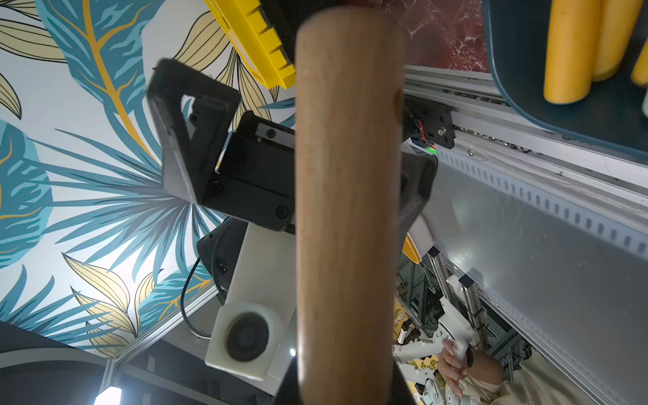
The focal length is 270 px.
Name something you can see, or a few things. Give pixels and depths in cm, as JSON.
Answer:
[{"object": "wooden handle", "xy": [346, 208], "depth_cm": 5.4}, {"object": "tray", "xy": [548, 125], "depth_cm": 18.6}]

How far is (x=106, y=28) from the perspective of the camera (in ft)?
1.683

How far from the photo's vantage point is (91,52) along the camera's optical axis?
0.519 m

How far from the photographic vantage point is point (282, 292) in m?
0.163

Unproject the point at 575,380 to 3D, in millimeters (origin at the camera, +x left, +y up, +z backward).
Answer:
(-522, -343, -543)

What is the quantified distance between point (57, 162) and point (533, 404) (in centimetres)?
153.9

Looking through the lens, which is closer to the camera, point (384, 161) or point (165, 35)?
point (384, 161)

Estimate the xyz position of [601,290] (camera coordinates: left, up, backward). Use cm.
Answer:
(-35.2, -10.4, -32.6)

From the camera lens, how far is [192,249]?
2.535 feet

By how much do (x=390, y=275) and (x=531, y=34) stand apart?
0.227m

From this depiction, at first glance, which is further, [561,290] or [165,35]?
[165,35]

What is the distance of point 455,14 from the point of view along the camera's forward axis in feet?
0.911

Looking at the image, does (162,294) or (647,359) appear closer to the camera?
(647,359)

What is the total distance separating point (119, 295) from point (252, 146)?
0.789 metres

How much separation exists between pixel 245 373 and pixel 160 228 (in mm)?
679

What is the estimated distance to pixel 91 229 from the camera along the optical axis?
653mm

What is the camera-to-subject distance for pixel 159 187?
67.3 centimetres

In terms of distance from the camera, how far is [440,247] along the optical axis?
0.777 metres
